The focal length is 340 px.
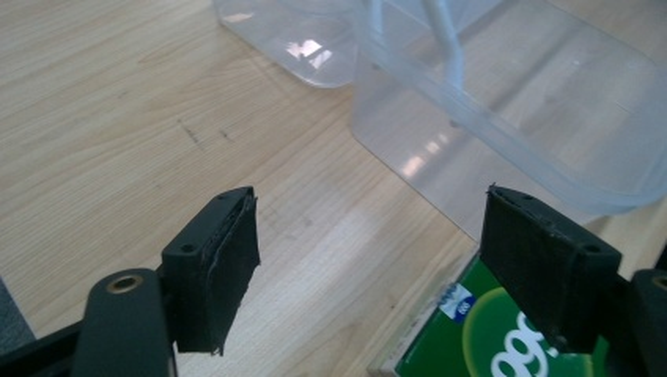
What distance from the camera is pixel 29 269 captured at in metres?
0.219

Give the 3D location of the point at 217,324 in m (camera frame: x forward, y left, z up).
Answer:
(0.073, 0.025, -0.029)

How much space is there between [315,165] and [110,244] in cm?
15.2

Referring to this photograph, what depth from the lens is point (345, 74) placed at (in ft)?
1.018

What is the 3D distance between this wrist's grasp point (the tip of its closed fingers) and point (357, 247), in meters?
0.131

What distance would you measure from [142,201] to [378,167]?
0.582 feet

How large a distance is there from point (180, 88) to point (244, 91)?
0.183 ft

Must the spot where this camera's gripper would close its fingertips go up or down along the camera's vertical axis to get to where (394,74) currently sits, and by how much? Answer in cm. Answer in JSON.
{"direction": "up", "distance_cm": 7.3}

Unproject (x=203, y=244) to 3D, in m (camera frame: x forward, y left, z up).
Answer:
(0.069, 0.026, -0.011)

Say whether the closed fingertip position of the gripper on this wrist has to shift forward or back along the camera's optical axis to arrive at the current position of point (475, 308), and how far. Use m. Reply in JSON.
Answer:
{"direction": "forward", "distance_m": 0.035}

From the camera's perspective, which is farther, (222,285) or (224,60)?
(224,60)

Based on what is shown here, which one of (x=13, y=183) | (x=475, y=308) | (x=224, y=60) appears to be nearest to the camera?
(x=475, y=308)

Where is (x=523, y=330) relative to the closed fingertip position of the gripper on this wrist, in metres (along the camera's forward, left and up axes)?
(0.032, -0.072, -0.053)

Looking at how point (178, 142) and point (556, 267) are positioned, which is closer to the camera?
point (556, 267)

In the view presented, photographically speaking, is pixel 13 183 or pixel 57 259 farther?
pixel 13 183

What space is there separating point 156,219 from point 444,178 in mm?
202

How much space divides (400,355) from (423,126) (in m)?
0.132

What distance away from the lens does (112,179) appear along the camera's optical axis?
0.252 m

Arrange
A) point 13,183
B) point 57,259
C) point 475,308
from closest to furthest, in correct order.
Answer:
point 475,308 < point 57,259 < point 13,183

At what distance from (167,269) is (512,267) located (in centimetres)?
8.1

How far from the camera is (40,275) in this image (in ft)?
0.712

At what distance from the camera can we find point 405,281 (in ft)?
0.755

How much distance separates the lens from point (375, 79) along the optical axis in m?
0.219

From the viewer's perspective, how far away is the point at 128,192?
248 millimetres

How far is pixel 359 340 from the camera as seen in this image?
212 mm

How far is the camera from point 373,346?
21.0 centimetres

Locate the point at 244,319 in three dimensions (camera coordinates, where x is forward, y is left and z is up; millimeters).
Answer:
(213, 56, -82)
